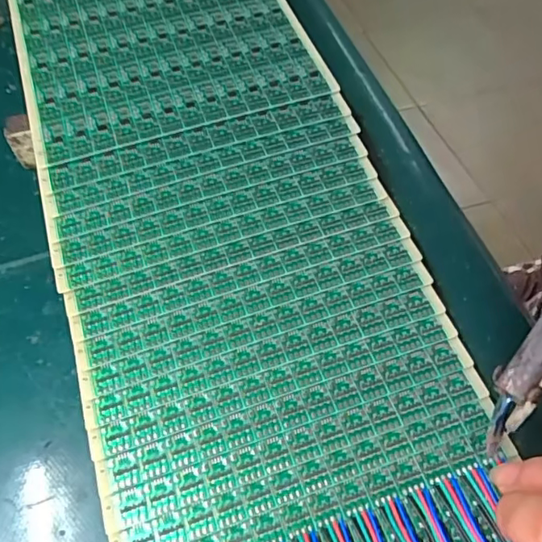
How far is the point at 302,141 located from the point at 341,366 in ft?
0.41

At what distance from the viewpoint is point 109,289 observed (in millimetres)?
245

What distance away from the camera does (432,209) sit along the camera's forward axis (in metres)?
0.31

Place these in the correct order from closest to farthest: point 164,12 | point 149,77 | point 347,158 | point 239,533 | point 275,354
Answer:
point 239,533, point 275,354, point 347,158, point 149,77, point 164,12

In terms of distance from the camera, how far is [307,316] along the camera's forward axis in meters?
0.24

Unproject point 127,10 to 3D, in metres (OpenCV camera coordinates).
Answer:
(-0.090, -0.162, 0.347)

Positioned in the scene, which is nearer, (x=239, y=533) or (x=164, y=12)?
(x=239, y=533)

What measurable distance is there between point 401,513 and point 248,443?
66 mm

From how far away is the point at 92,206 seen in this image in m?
0.27

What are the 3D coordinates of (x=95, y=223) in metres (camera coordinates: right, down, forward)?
(-0.085, -0.022, 0.260)

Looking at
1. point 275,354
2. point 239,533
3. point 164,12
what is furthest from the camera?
point 164,12

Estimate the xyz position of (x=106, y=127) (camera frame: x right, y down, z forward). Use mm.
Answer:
(-87, -75, 288)

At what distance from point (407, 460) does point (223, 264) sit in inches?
4.70

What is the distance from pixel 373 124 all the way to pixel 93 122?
0.571 ft

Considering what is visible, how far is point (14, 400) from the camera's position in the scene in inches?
9.77

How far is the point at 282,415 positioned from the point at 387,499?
53 mm

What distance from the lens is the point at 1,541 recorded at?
8.27 inches

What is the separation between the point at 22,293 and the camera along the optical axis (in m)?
0.29

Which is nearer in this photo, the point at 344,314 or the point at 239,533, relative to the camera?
the point at 239,533

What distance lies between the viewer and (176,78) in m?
0.31

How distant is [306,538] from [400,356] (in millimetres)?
85

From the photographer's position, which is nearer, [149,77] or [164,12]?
[149,77]

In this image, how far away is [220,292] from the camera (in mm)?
243
